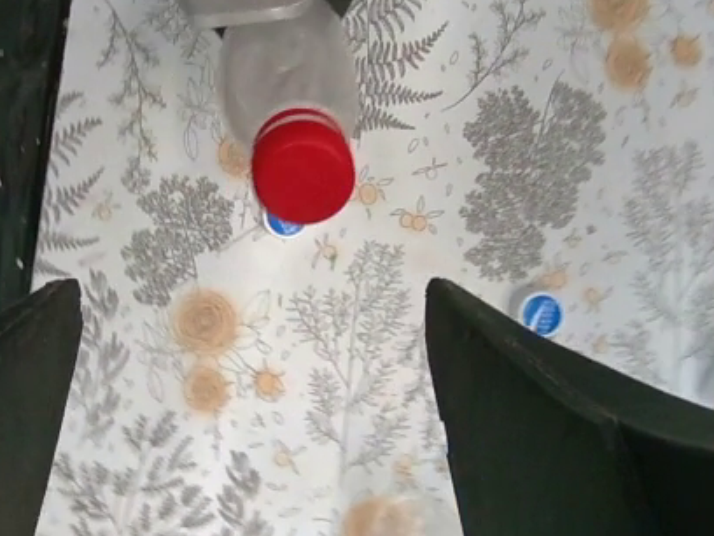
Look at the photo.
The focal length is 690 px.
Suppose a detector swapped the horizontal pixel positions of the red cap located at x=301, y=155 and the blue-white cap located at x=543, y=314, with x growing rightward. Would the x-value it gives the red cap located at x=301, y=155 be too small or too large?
too large
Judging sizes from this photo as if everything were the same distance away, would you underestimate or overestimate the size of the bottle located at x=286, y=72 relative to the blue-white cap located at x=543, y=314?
overestimate
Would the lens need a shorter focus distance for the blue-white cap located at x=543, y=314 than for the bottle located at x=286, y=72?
no
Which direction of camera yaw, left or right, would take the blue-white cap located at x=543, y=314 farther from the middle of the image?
left
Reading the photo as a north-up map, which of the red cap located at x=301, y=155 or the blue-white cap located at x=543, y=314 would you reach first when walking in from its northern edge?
the red cap
